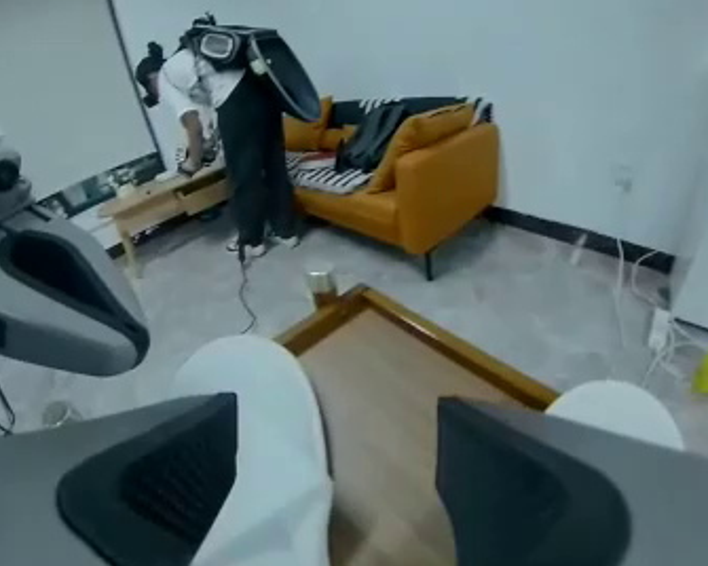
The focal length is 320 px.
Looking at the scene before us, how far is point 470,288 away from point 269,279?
3.103ft

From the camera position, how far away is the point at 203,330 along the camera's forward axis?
1.327 metres

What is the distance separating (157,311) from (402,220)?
4.317 ft

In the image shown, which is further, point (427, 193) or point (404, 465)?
point (427, 193)

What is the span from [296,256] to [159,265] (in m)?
1.025

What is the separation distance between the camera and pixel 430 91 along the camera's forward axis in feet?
4.846

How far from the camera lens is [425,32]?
1.288m

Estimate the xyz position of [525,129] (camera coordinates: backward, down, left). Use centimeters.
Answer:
(-125.2, -66.9, -78.1)

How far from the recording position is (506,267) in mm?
1336

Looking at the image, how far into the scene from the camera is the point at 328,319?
267 millimetres

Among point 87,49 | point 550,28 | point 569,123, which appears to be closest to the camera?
point 550,28

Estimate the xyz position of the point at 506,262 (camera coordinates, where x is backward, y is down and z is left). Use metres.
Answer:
(-1.356, -0.080, -0.676)

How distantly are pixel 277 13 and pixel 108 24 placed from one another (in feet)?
4.355

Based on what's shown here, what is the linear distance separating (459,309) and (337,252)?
724 mm

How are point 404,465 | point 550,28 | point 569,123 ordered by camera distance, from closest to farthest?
1. point 404,465
2. point 550,28
3. point 569,123

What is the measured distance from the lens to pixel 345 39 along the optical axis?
162.2cm

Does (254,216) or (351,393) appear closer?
(351,393)

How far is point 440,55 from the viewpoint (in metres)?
1.315

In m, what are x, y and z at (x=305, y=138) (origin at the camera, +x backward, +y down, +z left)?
(-1.989, -0.974, 0.321)

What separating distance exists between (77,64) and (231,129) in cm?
173.5

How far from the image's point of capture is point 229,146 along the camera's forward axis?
1.328 m

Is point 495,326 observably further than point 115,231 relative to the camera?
No

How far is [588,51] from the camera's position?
873 mm
